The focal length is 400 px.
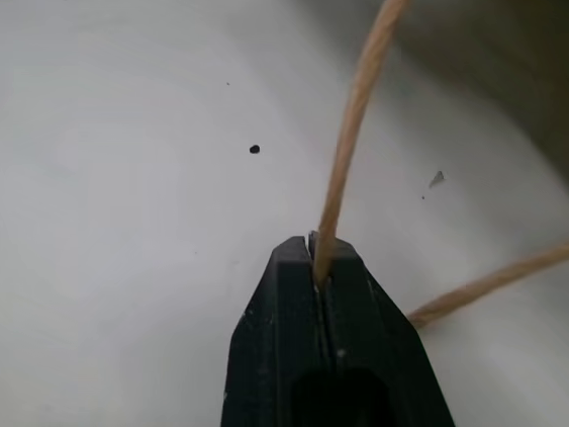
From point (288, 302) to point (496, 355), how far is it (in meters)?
0.051

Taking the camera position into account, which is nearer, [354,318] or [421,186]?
[354,318]

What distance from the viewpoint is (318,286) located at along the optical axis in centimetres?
7.3

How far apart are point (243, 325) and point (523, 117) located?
0.113m

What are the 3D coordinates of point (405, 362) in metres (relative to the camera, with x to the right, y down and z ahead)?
(0.019, 0.023, 0.063)

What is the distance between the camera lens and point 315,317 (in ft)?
0.220

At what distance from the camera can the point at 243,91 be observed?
0.423 ft

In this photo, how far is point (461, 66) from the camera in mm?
133

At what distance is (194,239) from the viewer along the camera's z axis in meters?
0.105

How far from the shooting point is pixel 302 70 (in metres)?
0.132

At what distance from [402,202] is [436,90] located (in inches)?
1.73

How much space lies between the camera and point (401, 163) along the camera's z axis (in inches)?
4.48

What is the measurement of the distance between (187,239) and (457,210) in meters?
0.073

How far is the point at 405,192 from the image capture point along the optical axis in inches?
4.32

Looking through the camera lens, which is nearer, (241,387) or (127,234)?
(241,387)

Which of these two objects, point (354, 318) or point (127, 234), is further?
point (127, 234)

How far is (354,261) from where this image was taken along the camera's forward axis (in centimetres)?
7.6

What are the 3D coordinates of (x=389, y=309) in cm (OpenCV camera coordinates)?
(1.8, 1.6, 7.0)

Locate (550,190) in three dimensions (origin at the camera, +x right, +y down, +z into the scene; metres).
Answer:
(0.075, -0.006, 0.116)

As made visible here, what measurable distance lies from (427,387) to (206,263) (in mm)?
59
